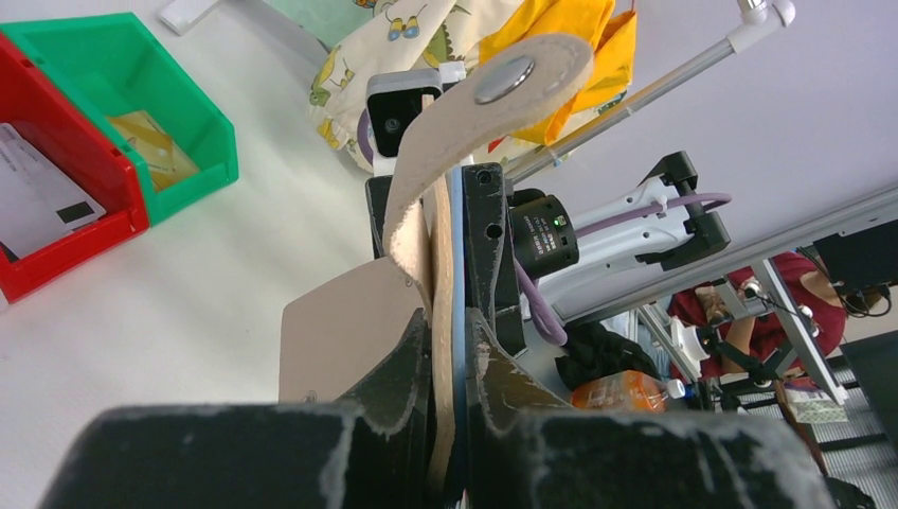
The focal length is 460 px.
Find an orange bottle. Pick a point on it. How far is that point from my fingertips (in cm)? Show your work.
Where the fingertips would meet: at (450, 313), depth ≈ 14.9 cm
Orange bottle: at (625, 391), depth ≈ 82.7 cm
Forward = object depth − fingertip depth = 82.7 − 14.9 = 67.8 cm
Right of the fingertips ≈ 30.8 cm
Down from the fingertips ≈ 22.7 cm
Distance = √(forward² + right² + down²) = √(67.8² + 30.8² + 22.7²) = 77.9 cm
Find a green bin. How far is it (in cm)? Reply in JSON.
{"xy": [101, 57], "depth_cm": 45.8}
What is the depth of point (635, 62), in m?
0.70
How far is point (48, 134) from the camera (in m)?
0.39
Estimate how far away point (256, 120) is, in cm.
61.6
